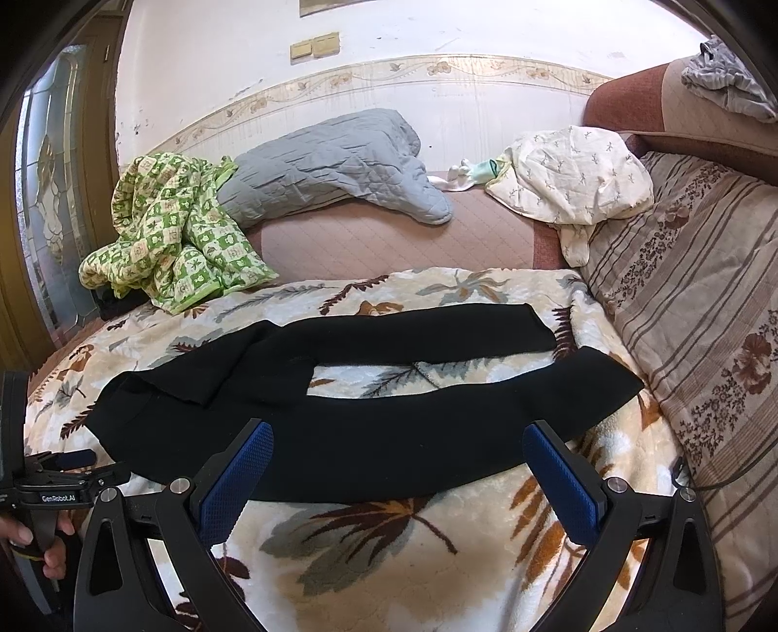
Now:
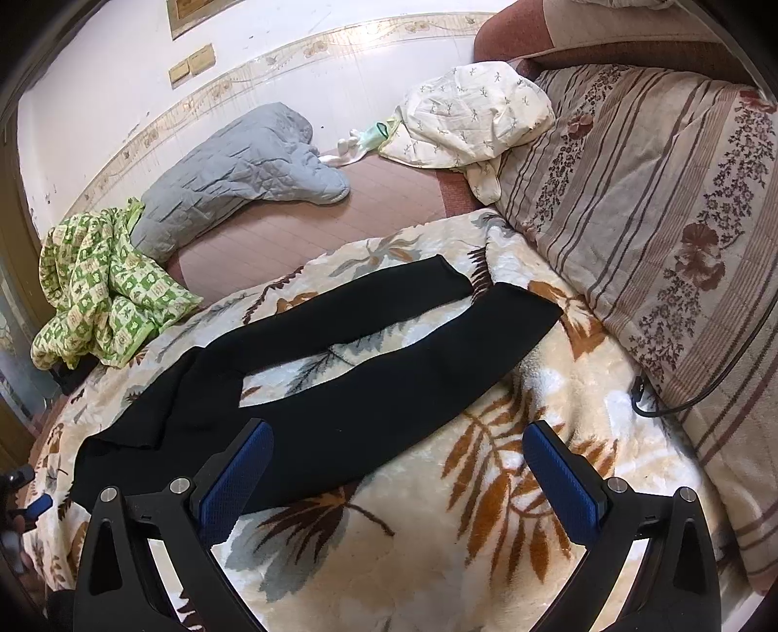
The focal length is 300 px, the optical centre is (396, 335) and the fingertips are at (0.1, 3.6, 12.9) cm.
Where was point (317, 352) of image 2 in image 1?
[400, 364]
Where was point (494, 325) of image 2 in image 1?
[582, 384]
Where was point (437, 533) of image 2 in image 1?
[499, 557]
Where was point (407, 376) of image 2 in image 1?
[493, 410]
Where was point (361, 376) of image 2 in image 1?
[445, 399]
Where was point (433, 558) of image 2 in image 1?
[491, 580]
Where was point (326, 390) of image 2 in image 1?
[407, 403]
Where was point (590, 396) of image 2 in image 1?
[648, 464]
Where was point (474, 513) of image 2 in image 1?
[536, 544]
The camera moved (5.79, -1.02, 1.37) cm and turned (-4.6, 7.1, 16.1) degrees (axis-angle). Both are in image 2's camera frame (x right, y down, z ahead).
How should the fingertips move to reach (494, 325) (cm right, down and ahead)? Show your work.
Same point in image 1: (582, 384)
Lens distortion: too large to triangulate
Depth ≈ 22.6 cm
Right of the camera ≈ 7.7 cm
Down from the camera ≈ -0.8 cm
Offset = (right, down, depth) − fingertips = (7.7, -0.8, 22.6) − (0.1, 3.6, 12.9) = (7.6, -4.4, 9.7) cm
If I closed now, would that point be between the fingertips? no
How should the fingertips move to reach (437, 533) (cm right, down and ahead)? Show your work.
Same point in image 1: (499, 557)
Lens distortion: too large to triangulate
Depth ≈ 15.5 cm
Right of the camera ≈ 2.6 cm
Down from the camera ≈ 12.2 cm
Offset = (right, down, depth) − fingertips = (2.6, 12.2, 15.5) − (0.1, 3.6, 12.9) = (2.5, 8.6, 2.6) cm
If I closed now, would that point be between the fingertips? no
